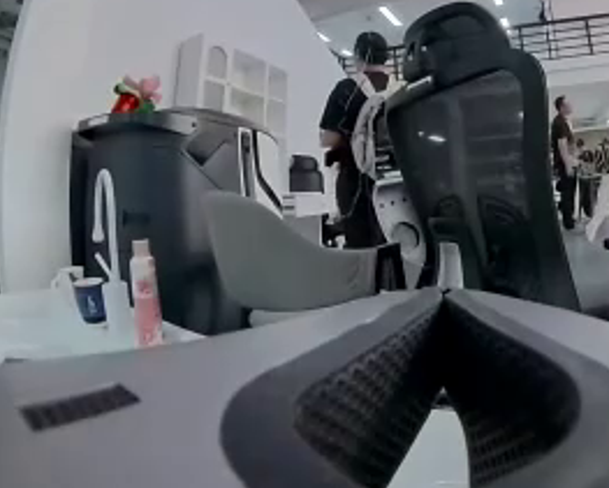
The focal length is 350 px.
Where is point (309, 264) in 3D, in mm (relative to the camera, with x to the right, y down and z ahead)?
(10, 45, 817)

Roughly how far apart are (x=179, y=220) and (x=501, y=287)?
0.915m

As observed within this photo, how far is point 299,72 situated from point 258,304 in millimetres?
2878

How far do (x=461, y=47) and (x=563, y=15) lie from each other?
521.1 cm

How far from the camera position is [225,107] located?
8.134 ft

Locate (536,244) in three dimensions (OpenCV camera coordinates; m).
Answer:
(0.423, 0.025, 0.577)

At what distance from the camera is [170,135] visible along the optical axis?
1085 mm

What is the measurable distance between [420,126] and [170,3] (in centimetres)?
230.3

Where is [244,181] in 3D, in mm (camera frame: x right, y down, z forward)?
(-214, -210, 1288)

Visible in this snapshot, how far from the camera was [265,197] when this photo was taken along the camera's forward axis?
1393mm

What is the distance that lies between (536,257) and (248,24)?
2944 mm

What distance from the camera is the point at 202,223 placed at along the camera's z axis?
116.3 centimetres

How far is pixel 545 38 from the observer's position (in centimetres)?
363.1

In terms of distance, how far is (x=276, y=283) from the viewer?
87.4cm

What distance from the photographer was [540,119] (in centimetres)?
45.3

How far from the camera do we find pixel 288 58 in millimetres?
3076

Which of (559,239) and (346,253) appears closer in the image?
(559,239)

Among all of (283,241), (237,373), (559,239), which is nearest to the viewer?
(237,373)

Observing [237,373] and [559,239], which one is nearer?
[237,373]

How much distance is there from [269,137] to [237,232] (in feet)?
2.317

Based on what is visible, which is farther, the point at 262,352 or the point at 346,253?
the point at 346,253

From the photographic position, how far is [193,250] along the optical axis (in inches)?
45.94

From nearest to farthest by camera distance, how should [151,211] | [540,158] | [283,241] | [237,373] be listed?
[237,373] → [540,158] → [283,241] → [151,211]
